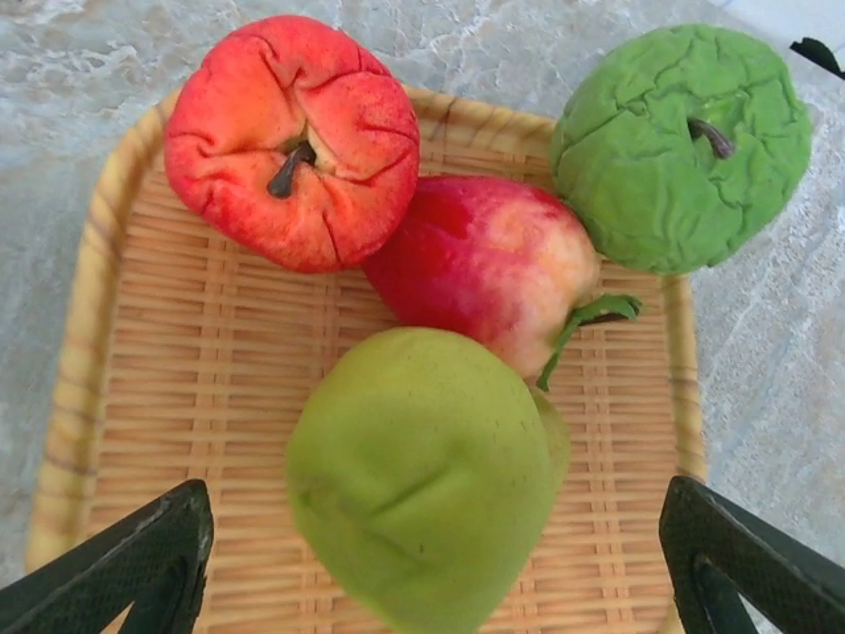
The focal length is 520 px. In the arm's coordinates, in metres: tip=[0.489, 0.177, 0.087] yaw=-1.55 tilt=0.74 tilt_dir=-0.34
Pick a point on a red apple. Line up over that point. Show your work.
Red apple: at (297, 139)
Going straight down, the gripper lands at: (429, 502)
Gap right in the image ≈ -0.029 m
Gap up in the image ≈ 0.077 m
Image right, in the arm's axes = (cos(yaw), sin(yaw)) = (cos(-1.55), sin(-1.55)) = (0.021, -1.000)
Image up, in the arm's axes = (-sin(yaw), cos(yaw)) = (1.000, 0.021)
Move = gap right × image right + gap up × image up = -0.029 × (0.021, -1.000) + 0.077 × (1.000, 0.021) = (0.076, 0.031) m
Goal = tip + move = (0.489, 0.177) + (0.076, 0.031) = (0.565, 0.208) m
Length of the move = √(0.076² + 0.031²) = 0.082 m
Lined up before moving (within 0.02 m)? 0.082 ≥ 0.02, so no
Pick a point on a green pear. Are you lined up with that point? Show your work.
Green pear: at (423, 482)
Going straight down, the gripper lands at: (429, 502)
Gap right in the image ≈ -0.001 m
Gap up in the image ≈ 0.004 m
Image right, in the arm's axes = (cos(yaw), sin(yaw)) = (cos(-1.55), sin(-1.55)) = (0.021, -1.000)
Image up, in the arm's axes = (-sin(yaw), cos(yaw)) = (1.000, 0.021)
Move = gap right × image right + gap up × image up = -0.001 × (0.021, -1.000) + 0.004 × (1.000, 0.021) = (0.004, 0.001) m
Goal = tip + move = (0.489, 0.177) + (0.004, 0.001) = (0.493, 0.178) m
Length of the move = √(0.004² + 0.001²) = 0.004 m
Lined up (within 0.02 m)? 0.004 < 0.02, so yes
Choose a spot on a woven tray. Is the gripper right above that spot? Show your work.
Woven tray: at (120, 344)
Going straight down, the gripper lands at: (429, 502)
Gap right in the image ≈ -0.070 m
Gap up in the image ≈ 0.036 m
Image right, in the arm's axes = (cos(yaw), sin(yaw)) = (cos(-1.55), sin(-1.55)) = (0.021, -1.000)
Image up, in the arm's axes = (-sin(yaw), cos(yaw)) = (1.000, 0.021)
Move = gap right × image right + gap up × image up = -0.070 × (0.021, -1.000) + 0.036 × (1.000, 0.021) = (0.035, 0.071) m
Goal = tip + move = (0.489, 0.177) + (0.035, 0.071) = (0.524, 0.248) m
Length of the move = √(0.035² + 0.071²) = 0.079 m
Lined up (within 0.02 m)? 0.079 ≥ 0.02, so no
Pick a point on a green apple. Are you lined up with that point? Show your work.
Green apple: at (680, 139)
Going straight down, the gripper lands at: (429, 502)
Gap right in the image ≈ 0.065 m
Gap up in the image ≈ 0.087 m
Image right, in the arm's axes = (cos(yaw), sin(yaw)) = (cos(-1.55), sin(-1.55)) = (0.021, -1.000)
Image up, in the arm's axes = (-sin(yaw), cos(yaw)) = (1.000, 0.021)
Move = gap right × image right + gap up × image up = 0.065 × (0.021, -1.000) + 0.087 × (1.000, 0.021) = (0.088, -0.063) m
Goal = tip + move = (0.489, 0.177) + (0.088, -0.063) = (0.577, 0.114) m
Length of the move = √(0.088² + (-0.063)²) = 0.108 m
Lined up (within 0.02 m)? 0.108 ≥ 0.02, so no
